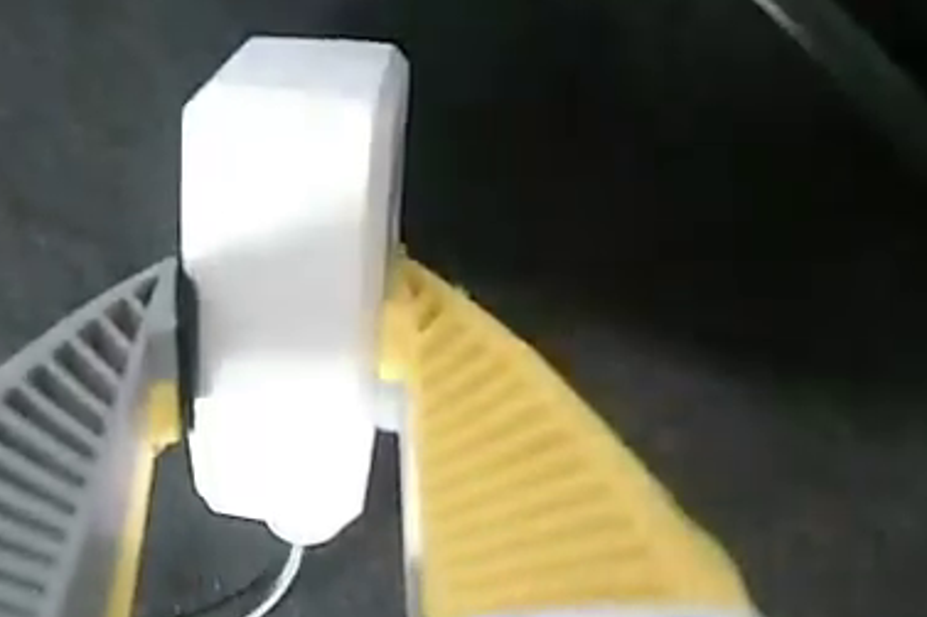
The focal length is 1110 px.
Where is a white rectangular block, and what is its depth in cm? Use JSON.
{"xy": [293, 244], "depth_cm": 12.5}
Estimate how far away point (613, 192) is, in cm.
14.5
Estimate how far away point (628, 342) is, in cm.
14.9
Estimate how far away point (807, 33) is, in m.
0.117
